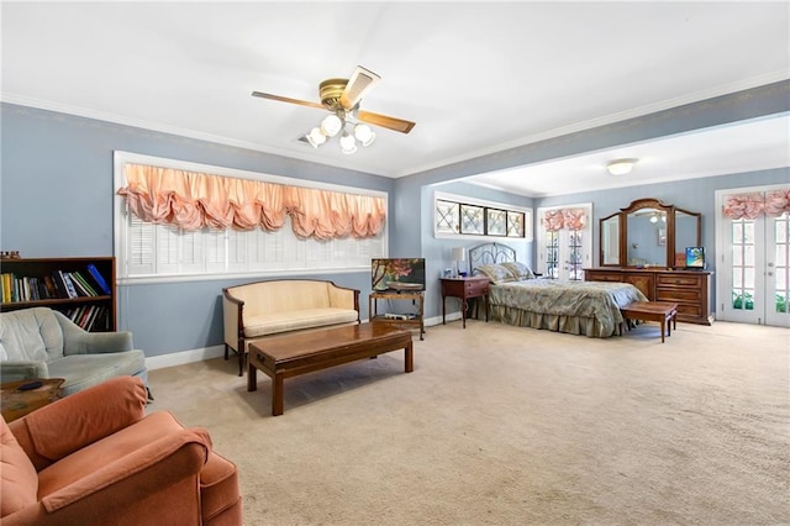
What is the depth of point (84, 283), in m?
3.141
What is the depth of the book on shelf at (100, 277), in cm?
320.3
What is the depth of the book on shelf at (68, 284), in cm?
305.9
